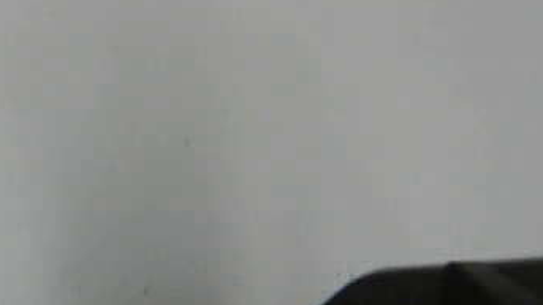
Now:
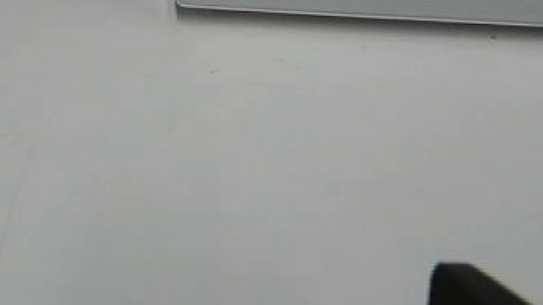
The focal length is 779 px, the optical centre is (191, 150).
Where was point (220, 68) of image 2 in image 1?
out of view
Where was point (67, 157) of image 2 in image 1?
out of view
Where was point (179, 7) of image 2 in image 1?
out of view
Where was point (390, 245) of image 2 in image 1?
out of view
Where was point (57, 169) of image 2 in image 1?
out of view
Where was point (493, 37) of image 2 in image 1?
out of view
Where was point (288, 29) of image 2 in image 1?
out of view
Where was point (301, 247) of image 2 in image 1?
out of view
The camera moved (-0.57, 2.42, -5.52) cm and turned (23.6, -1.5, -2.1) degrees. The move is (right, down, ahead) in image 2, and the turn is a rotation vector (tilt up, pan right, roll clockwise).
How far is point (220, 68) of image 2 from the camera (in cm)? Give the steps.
Same point in image 1: out of view, so can't triangulate
Depth ≈ 51.4 cm
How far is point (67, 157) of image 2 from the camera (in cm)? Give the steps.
Same point in image 1: out of view, so can't triangulate
Depth ≈ 45.5 cm
